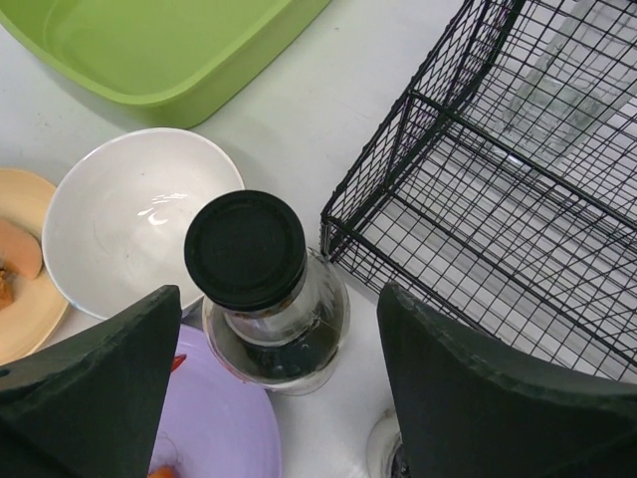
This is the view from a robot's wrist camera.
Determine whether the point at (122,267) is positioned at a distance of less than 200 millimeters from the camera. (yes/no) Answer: no
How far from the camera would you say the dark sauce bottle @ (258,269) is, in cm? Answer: 10.3 centimeters
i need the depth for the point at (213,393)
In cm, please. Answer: 32.2 centimeters
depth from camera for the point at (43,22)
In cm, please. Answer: 44.5 centimeters
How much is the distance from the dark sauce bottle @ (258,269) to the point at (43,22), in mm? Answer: 508 millimeters
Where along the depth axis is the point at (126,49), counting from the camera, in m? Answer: 0.456 meters
